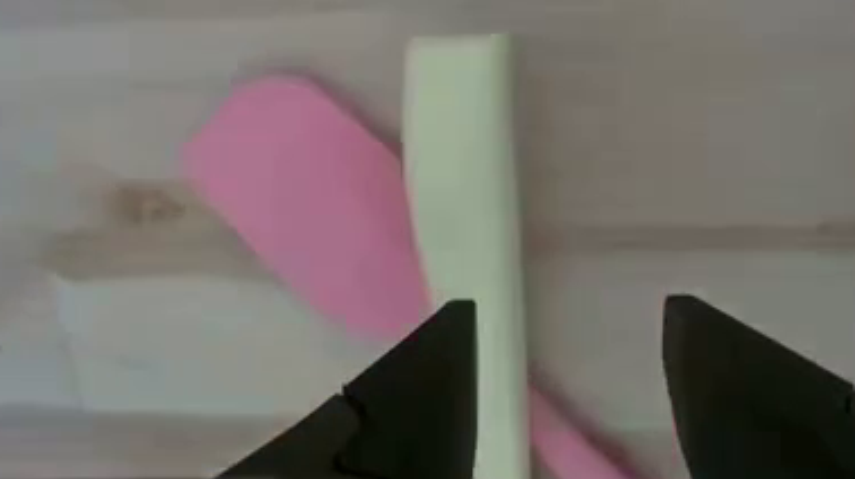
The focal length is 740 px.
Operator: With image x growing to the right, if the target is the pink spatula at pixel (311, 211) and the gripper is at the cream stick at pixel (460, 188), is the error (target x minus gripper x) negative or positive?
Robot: negative
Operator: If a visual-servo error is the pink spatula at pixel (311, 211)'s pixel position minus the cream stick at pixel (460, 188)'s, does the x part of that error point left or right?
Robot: left
